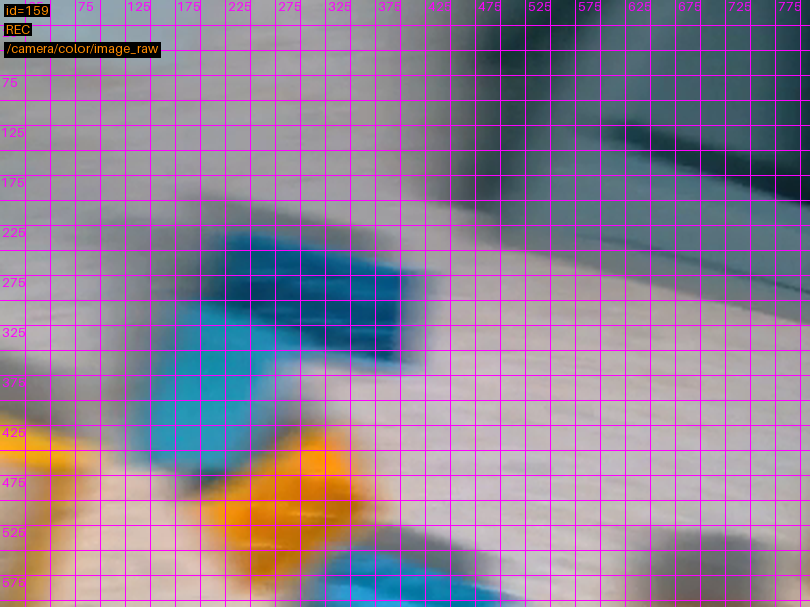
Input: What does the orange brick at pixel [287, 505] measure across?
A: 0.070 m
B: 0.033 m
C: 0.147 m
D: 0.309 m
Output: B
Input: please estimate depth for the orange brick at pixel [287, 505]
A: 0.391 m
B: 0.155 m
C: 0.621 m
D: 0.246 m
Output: D
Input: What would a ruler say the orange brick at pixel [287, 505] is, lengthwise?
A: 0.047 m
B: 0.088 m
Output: A
